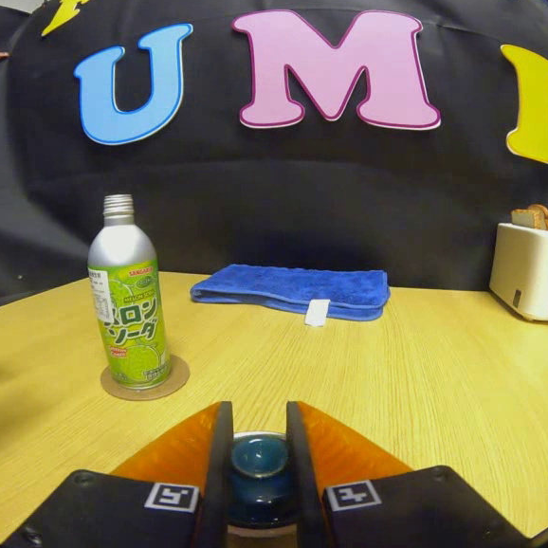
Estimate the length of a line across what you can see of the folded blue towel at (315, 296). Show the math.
Physical size ≈ 37.5 cm
Opposite edges: (190, 291), (387, 299)
Size in the image = sqrt((387 - 190)^2 + (299 - 291)^2) = 197 px
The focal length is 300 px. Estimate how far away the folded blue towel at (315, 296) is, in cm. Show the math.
Distance = focal length * physical size / size in the image = 300 * 37.5 / 197 = 57.1 cm
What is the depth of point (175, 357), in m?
0.35
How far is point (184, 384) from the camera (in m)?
0.29
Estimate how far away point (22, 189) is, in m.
0.66
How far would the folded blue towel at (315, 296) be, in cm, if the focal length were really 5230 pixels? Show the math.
Distance = focal length * physical size / size in the image = 5230 * 37.5 / 197 = 995.6 cm
